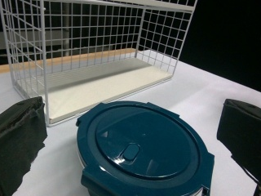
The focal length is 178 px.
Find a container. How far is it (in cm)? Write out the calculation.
Position in the image: (141, 148)
Opposite edges: (77, 148), (205, 148)
Size in the image = 205 - 77 = 128 px
Physical size ≈ 14.1 cm
Distance = focal length * physical size / size in the image = 178 * 14.1 / 128 = 19.6 cm
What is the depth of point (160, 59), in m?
0.67
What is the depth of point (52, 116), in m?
0.29
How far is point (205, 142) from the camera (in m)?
0.31
